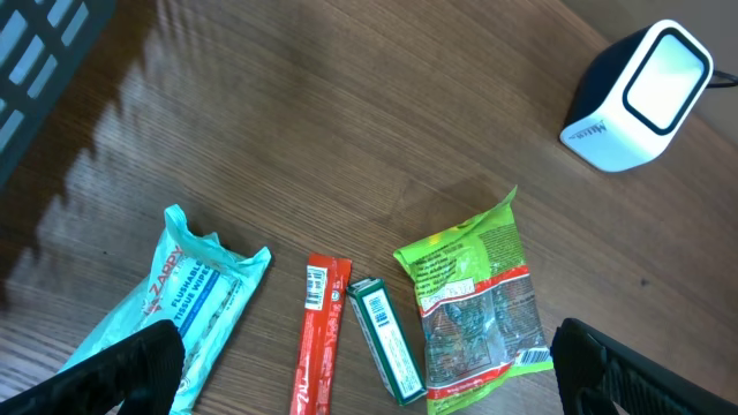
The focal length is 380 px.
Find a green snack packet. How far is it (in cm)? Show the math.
Position in the image: (465, 265)
Endpoints: (456, 226), (491, 390)
Apparent size = √((491 − 456)² + (390 − 226)²) = 168 px
True size ≈ 14.2 cm
Depth = focal length × true size ÷ apparent size = 380 × 14.2 ÷ 168 = 32.1 cm
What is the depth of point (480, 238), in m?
0.31
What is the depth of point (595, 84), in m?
0.38
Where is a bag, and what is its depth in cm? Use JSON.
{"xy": [196, 289], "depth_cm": 24.1}
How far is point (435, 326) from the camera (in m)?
0.30
